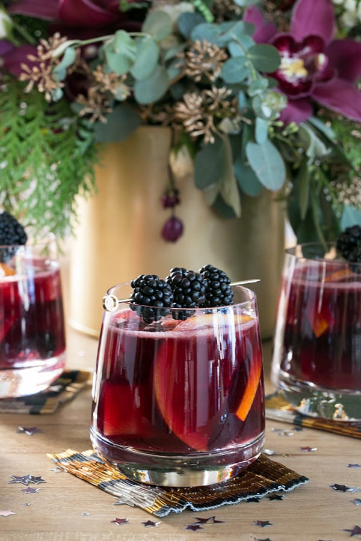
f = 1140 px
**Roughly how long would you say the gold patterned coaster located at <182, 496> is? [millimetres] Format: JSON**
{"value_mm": 138}

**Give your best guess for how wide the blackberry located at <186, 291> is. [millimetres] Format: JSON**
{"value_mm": 17}

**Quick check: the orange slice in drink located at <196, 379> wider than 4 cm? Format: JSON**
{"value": true}

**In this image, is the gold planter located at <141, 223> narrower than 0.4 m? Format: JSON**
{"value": true}

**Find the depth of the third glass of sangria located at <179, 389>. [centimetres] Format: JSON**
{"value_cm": 58.0}

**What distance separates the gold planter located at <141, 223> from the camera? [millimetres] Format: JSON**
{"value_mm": 850}

